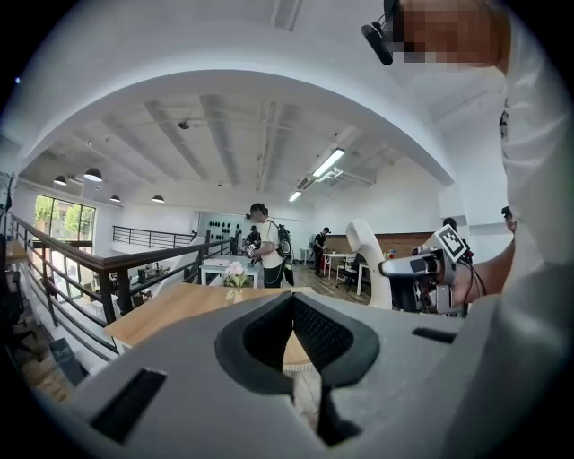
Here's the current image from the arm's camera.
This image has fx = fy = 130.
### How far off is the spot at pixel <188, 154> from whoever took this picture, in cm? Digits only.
370.4

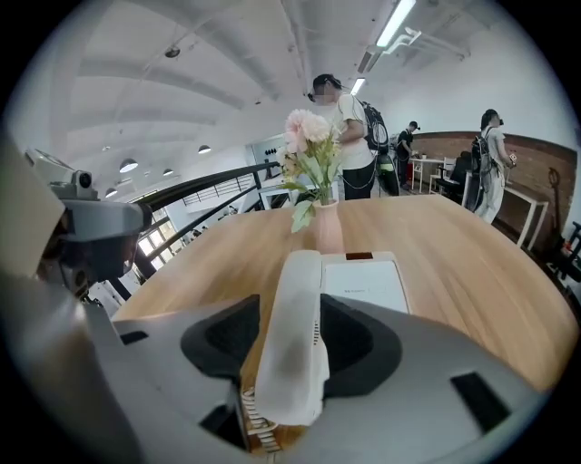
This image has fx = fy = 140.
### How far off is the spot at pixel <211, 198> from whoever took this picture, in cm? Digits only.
652.3

